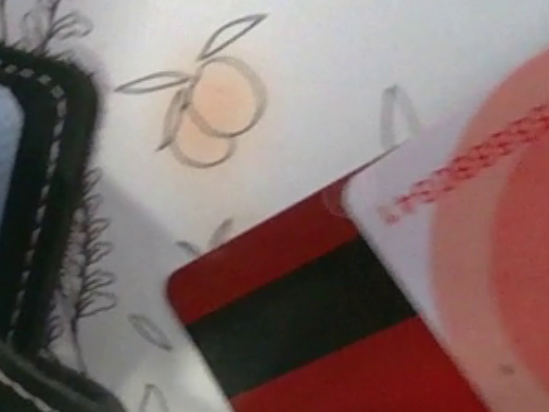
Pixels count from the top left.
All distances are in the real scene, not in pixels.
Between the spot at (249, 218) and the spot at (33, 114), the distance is 1.2in.
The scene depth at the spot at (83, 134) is 3.9in.
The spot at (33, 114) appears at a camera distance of 3.8in.
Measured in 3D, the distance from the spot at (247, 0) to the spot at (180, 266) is 1.3in.
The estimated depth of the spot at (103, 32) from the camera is 3.9in.
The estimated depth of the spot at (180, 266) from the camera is 4.0in.
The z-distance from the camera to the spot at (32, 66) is 3.9in.
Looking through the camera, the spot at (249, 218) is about 3.8in away.
